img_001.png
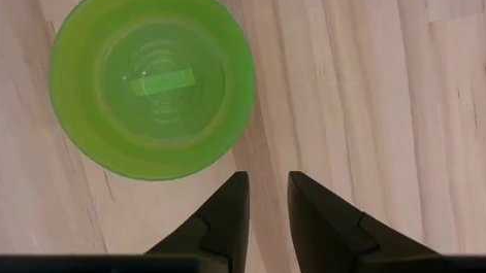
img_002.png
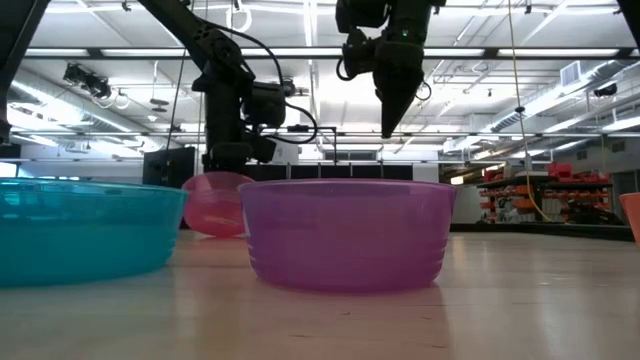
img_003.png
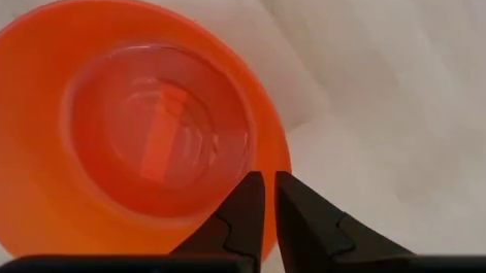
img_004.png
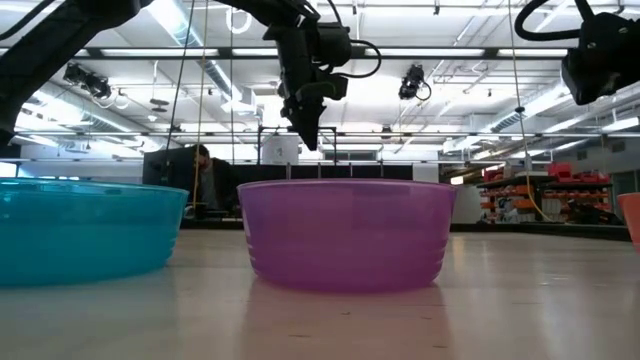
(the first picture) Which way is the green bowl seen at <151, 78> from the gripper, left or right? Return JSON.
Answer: {"result": "left"}
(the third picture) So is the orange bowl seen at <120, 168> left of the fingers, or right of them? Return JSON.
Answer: {"result": "left"}
